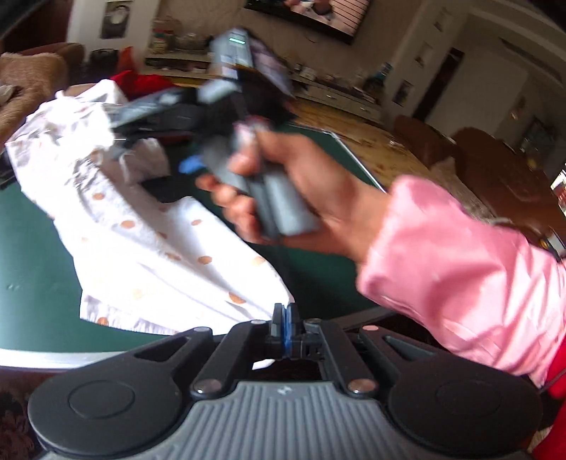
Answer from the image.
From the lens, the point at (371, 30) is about 77.3 inches away.
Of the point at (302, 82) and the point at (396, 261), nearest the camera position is the point at (396, 261).
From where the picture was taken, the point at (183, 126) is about 8.2 inches away.
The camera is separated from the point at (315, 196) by 7.4 inches.
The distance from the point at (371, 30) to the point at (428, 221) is 116.9 inches.
